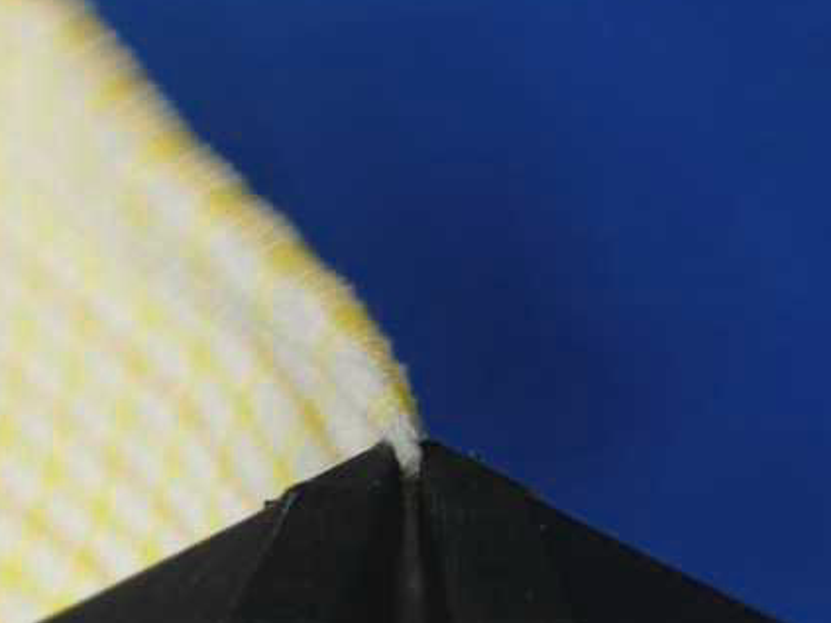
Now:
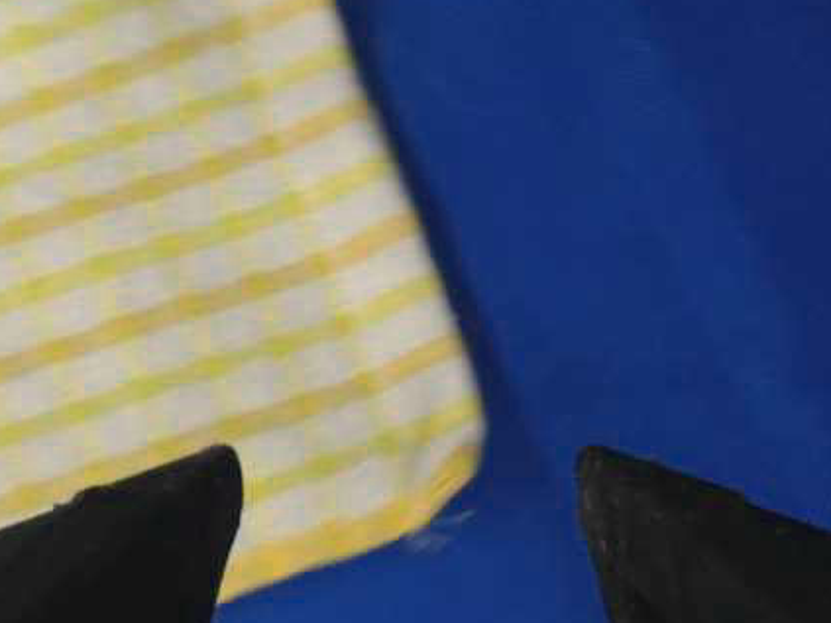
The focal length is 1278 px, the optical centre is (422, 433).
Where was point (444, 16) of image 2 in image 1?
out of view
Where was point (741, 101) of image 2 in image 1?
out of view
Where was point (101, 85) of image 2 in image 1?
out of view
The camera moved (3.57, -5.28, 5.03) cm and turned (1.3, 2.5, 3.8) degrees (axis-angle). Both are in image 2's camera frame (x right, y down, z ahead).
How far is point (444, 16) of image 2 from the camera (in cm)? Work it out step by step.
In image 1: out of view, so can't triangulate
Depth ≈ 27.8 cm
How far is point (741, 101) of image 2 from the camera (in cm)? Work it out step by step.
In image 1: out of view, so can't triangulate
Depth ≈ 27.1 cm
